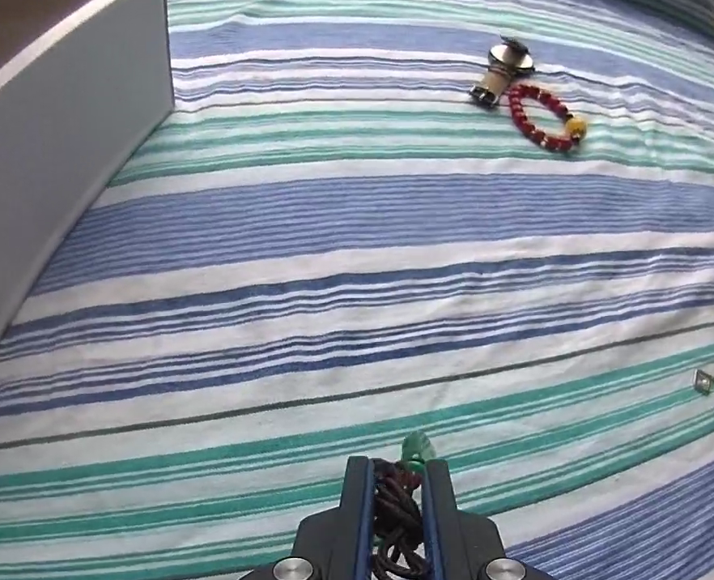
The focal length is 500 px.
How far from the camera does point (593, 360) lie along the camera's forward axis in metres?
0.22

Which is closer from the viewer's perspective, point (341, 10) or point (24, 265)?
point (24, 265)

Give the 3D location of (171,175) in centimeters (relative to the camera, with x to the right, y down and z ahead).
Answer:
(-10.2, -6.4, 25.6)

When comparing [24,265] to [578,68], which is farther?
[578,68]

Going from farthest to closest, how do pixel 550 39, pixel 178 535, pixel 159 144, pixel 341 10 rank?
1. pixel 550 39
2. pixel 341 10
3. pixel 159 144
4. pixel 178 535

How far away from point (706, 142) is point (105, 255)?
495 mm

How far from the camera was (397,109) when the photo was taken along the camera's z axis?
31.4 cm

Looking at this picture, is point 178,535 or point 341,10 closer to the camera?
point 178,535

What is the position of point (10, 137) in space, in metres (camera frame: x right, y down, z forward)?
(-0.142, -0.066, 0.161)

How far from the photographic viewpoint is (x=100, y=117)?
221 millimetres

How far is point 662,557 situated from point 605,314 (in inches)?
5.04

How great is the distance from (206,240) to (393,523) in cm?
16.9

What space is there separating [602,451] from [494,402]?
0.187ft

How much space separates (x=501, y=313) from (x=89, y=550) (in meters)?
0.21

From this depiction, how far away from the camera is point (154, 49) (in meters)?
0.24

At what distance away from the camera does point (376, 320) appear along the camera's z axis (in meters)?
0.22

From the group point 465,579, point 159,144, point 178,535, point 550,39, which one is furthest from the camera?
point 550,39

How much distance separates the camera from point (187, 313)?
0.21 m

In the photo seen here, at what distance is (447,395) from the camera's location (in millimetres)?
204

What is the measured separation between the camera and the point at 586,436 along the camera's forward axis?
20.0 cm

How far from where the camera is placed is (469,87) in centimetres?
34.6

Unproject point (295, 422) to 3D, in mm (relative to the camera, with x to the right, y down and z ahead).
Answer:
(-25, 51, 189)

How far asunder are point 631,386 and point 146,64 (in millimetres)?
307
